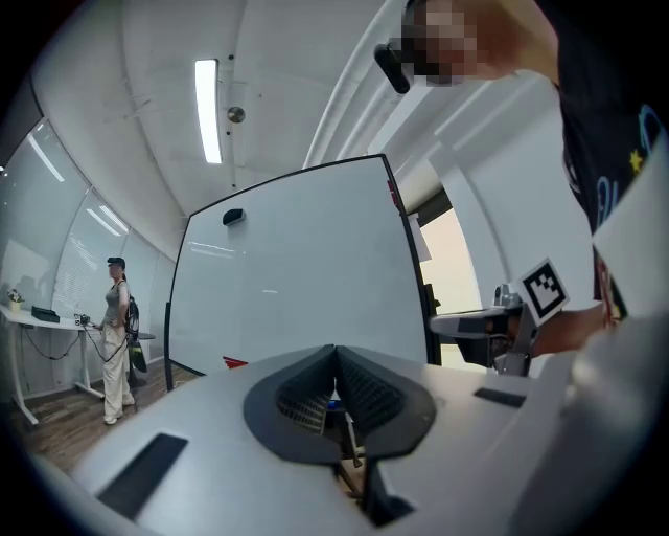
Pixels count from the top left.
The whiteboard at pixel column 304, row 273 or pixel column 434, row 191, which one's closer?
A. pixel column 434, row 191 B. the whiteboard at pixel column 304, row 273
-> B. the whiteboard at pixel column 304, row 273
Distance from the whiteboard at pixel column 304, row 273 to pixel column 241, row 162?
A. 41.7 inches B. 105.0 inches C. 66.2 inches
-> B. 105.0 inches
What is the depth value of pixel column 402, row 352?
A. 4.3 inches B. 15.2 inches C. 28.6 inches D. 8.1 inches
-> B. 15.2 inches
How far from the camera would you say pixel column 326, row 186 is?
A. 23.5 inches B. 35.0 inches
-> A. 23.5 inches
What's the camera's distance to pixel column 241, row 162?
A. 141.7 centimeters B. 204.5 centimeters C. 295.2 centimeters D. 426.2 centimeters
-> B. 204.5 centimeters
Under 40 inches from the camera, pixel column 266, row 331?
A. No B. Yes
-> B. Yes
